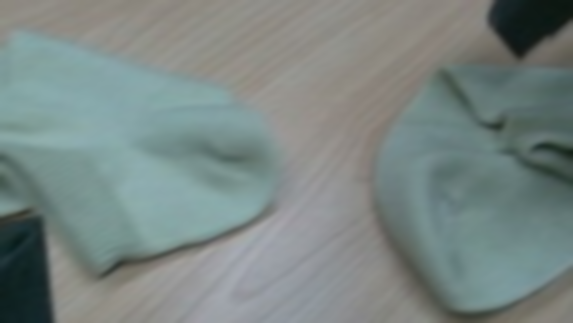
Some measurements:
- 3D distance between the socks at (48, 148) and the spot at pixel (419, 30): 16 cm
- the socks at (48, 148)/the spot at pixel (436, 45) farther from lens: the spot at pixel (436, 45)
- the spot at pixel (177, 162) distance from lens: 20 cm
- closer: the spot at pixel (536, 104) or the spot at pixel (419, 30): the spot at pixel (536, 104)
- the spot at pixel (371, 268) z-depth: 18 cm
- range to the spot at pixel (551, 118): 22 cm
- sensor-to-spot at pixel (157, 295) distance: 17 cm
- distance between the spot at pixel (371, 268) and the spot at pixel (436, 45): 12 cm
